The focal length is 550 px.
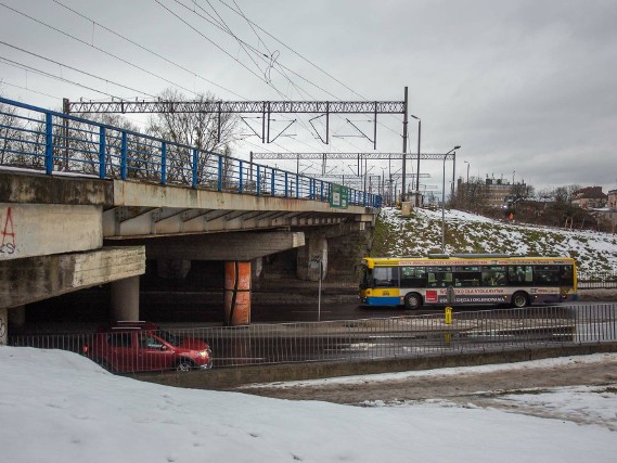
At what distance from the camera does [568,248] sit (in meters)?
46.6

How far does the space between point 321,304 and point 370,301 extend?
3279 millimetres

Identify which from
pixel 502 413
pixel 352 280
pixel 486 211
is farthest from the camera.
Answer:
pixel 486 211

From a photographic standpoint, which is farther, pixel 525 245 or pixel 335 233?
pixel 525 245

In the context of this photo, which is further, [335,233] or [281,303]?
[335,233]

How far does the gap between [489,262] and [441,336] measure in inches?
429

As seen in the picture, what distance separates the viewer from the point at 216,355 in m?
16.4

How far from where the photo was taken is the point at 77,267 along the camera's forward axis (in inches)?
357

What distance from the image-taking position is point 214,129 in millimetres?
39266

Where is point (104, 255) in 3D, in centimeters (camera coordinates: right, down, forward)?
(-370, 43, 992)

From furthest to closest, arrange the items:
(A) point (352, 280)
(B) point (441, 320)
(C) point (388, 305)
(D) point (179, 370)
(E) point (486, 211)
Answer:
(E) point (486, 211)
(A) point (352, 280)
(C) point (388, 305)
(B) point (441, 320)
(D) point (179, 370)

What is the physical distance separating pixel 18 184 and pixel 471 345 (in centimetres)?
1289

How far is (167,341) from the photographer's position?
14043mm

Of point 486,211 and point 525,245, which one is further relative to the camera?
point 486,211

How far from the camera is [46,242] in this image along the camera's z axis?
853 centimetres

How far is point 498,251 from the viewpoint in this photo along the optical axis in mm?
45489

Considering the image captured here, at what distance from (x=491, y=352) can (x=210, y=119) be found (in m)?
28.9

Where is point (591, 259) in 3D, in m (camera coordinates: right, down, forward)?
(22.64, 2.25, 44.33)

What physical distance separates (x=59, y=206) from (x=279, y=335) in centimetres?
960

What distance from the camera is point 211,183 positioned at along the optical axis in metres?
22.1

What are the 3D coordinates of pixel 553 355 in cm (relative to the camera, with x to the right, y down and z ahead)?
(700, 353, 1581)

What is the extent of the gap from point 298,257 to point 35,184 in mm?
29007

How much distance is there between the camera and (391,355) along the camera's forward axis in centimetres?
1553
